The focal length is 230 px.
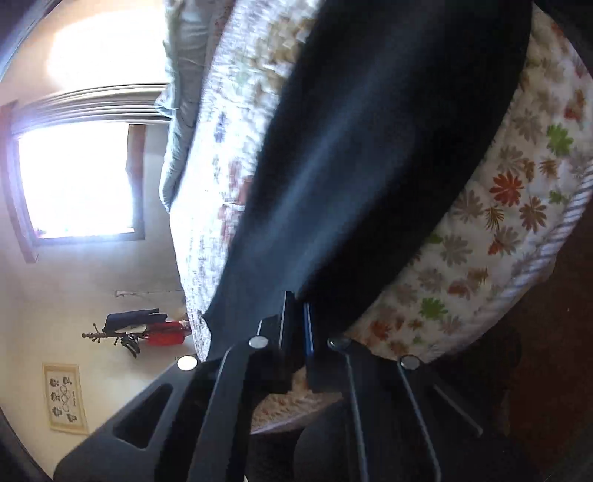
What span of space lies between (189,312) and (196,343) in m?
0.186

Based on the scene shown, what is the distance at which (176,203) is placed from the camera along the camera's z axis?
1.391 meters

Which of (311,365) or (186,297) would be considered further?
(186,297)

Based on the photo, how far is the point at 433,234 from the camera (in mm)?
96

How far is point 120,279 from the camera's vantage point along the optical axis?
2.357 m

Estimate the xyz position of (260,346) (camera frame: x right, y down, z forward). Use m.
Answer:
(-0.014, 0.038, 0.078)

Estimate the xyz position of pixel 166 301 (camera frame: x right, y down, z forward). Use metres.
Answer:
(-1.841, 0.810, 2.759)

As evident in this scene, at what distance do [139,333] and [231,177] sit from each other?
2598 mm

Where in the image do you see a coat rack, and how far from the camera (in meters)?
(129, 333), 1.883 meters

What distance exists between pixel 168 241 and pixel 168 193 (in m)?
1.304

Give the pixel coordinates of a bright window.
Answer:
[77,178]

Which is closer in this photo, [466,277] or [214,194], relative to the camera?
[466,277]

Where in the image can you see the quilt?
[500,222]

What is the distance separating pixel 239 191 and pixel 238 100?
0.487ft

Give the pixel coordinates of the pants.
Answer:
(352,167)

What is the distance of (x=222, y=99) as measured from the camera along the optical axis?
36.2 cm

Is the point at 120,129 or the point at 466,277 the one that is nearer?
the point at 466,277

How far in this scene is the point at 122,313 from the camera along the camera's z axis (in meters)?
1.900

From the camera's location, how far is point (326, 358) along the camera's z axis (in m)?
0.075

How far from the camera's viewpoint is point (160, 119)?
147.3 centimetres

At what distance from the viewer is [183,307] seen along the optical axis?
9.126 feet
